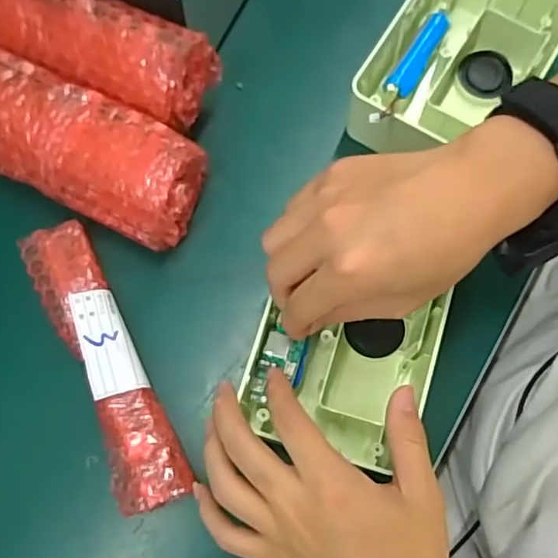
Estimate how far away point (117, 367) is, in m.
0.363
